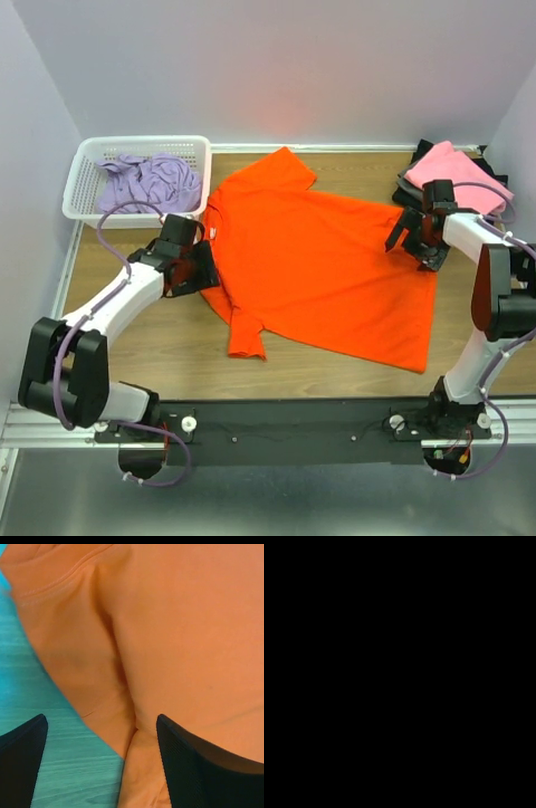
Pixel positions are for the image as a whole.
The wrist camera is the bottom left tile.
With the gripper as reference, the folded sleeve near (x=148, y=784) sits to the right.
